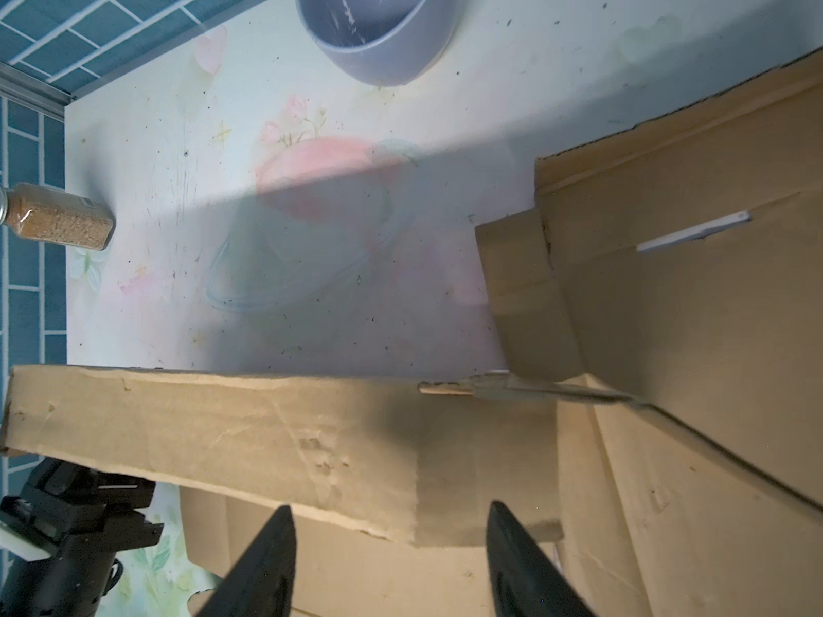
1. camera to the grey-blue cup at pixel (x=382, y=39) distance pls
223 mm
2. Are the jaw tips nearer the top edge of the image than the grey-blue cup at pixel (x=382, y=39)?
no
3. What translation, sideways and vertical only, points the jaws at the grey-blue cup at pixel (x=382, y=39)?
right 1 mm and up 139 mm
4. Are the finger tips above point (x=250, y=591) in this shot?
yes
